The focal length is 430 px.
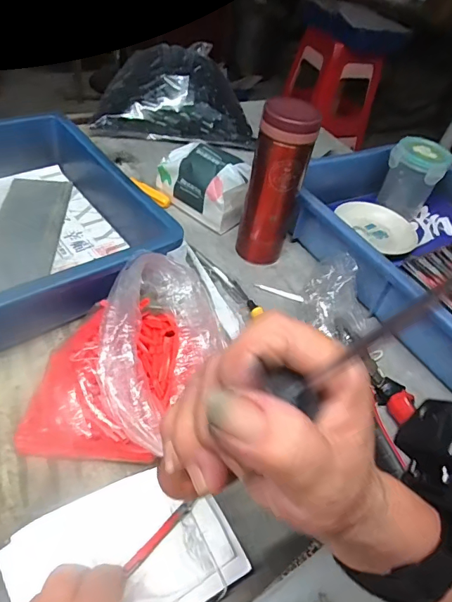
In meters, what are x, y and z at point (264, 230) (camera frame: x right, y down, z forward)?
(0.047, -0.085, 0.526)

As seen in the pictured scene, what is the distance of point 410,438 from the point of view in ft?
0.727

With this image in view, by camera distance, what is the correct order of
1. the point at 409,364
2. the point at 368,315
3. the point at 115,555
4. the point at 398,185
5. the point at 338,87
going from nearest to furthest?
1. the point at 115,555
2. the point at 409,364
3. the point at 368,315
4. the point at 398,185
5. the point at 338,87

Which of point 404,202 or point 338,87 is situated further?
point 338,87

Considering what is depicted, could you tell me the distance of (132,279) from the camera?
38.0 centimetres

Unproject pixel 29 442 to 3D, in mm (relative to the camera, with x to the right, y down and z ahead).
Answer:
(-151, 109, 335)

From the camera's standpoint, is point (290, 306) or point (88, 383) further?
point (290, 306)

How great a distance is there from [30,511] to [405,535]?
0.260 meters

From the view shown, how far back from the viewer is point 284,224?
20.82 inches

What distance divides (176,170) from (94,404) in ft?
1.158

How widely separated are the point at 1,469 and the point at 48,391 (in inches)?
2.55

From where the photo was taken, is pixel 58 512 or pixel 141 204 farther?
pixel 141 204

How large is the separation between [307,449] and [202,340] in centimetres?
26.1

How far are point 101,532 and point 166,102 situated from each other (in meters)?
0.613

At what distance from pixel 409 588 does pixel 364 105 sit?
2367 mm

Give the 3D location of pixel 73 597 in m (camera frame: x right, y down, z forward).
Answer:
(-0.075, 0.147, 0.215)

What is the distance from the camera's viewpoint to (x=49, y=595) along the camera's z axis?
0.728 ft

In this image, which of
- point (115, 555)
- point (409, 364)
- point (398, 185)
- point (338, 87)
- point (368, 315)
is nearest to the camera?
point (115, 555)

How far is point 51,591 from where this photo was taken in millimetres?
224

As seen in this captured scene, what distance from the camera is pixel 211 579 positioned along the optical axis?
0.895ft

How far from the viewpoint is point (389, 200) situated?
0.660 m

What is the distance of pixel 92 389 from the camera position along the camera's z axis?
337 millimetres

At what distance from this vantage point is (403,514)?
7.55 inches
